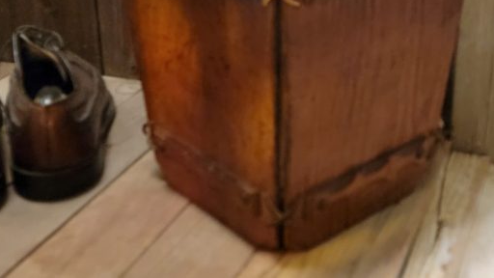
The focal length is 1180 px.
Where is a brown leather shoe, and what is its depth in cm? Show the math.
Position in the image: (55, 117)
Edges: (45, 30), (63, 196)
Apparent size = √((63 - 45)² + (196 - 30)²) = 167 px
True size ≈ 15.4 cm
Depth = focal length × true size / apparent size = 1180 × 15.4 / 167 = 108.8 cm
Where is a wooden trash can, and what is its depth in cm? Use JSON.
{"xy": [292, 29], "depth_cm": 92.6}
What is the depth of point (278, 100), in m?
0.953
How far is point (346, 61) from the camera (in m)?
0.973
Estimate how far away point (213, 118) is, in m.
1.023
